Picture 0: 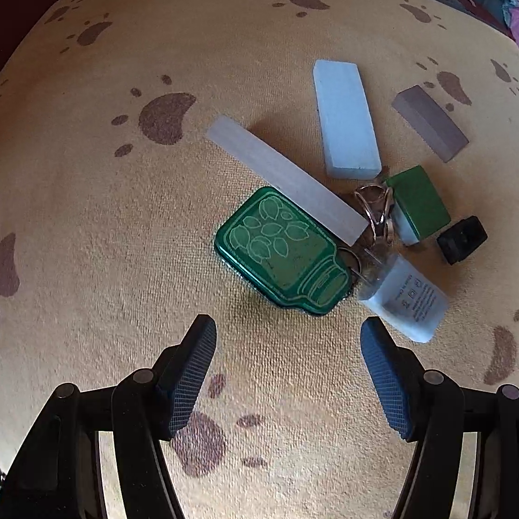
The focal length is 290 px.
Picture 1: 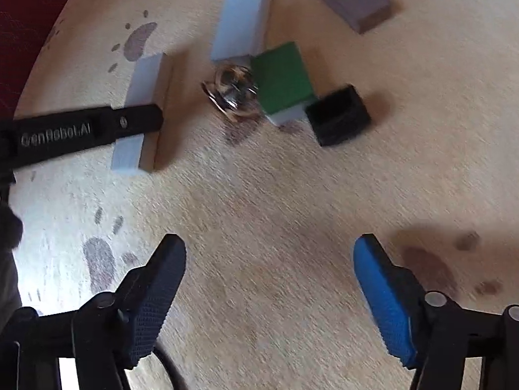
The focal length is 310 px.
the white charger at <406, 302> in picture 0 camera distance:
5.2 inches.
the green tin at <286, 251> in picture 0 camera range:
5.2 inches.
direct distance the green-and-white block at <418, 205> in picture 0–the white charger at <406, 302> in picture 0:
2.2 inches.
